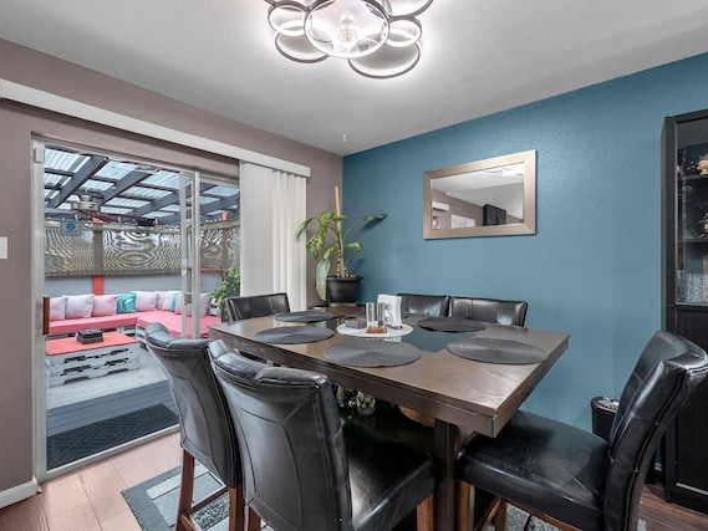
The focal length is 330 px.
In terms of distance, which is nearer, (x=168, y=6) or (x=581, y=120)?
(x=168, y=6)

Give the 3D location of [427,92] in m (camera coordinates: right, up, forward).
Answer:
(0.52, 1.21, 2.32)

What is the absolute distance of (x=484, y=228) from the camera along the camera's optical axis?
270 cm

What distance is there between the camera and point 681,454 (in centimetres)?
167

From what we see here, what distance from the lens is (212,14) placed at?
1612 millimetres

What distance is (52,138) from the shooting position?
200cm

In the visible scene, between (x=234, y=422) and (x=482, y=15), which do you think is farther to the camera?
(x=482, y=15)

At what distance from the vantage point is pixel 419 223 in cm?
313

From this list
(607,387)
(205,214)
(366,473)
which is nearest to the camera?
(366,473)

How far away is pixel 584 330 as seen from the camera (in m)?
2.23

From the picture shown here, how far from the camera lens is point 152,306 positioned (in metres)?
4.96

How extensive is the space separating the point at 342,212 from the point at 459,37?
2.29m

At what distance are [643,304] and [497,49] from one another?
1.77 m

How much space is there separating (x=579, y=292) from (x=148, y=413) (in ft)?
11.4

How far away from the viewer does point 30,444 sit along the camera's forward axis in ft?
6.28

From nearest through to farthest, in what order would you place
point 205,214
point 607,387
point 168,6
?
point 168,6 < point 607,387 < point 205,214

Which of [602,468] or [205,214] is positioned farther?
[205,214]

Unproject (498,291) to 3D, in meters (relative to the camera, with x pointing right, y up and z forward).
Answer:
(1.17, -0.21, 2.64)

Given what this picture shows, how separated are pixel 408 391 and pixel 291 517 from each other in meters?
0.46

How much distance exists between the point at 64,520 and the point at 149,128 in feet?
7.45

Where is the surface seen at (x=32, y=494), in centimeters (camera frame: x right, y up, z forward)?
(-177, -126, 189)

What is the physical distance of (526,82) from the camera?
7.16ft

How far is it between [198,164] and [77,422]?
88.0 inches
